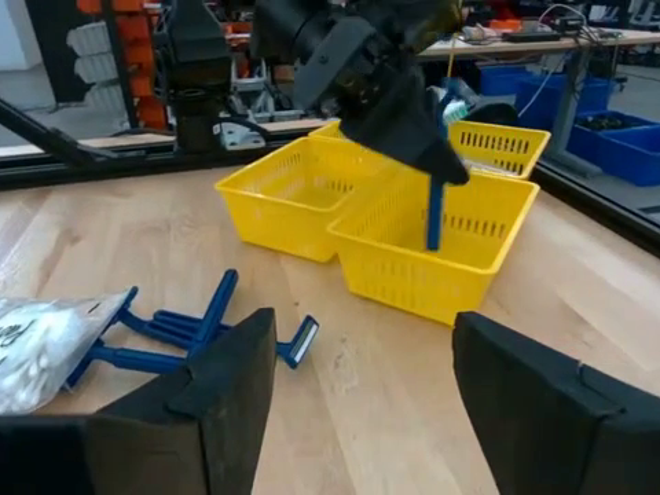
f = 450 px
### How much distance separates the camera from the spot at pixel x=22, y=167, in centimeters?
It's roughly 52.7cm from the lens.

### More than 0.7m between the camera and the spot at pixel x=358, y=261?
No

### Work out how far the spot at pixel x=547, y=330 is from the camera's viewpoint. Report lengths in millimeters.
Its depth is about 296mm.

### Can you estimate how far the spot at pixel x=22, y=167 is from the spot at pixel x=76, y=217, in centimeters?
15.5cm

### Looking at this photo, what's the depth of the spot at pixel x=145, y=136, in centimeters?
The depth is 63.0cm.

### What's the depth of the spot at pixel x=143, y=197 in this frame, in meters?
That's 0.488m.

